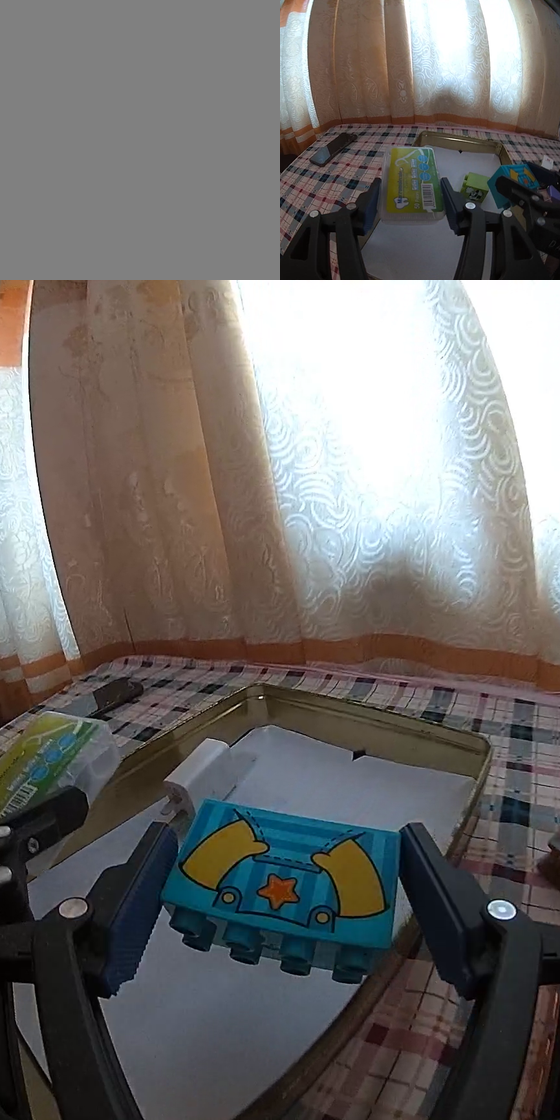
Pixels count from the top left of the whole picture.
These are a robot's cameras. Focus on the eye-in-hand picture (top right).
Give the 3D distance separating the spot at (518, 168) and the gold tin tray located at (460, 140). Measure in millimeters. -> That's roughly 177 millimeters.
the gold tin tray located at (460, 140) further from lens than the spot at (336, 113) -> no
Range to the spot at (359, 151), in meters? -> It's 0.319 meters away.
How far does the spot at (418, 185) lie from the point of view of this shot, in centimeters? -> It's 10.2 centimeters away.
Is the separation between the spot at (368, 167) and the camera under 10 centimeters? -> no
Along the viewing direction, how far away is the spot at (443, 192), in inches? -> It's about 3.9 inches away.
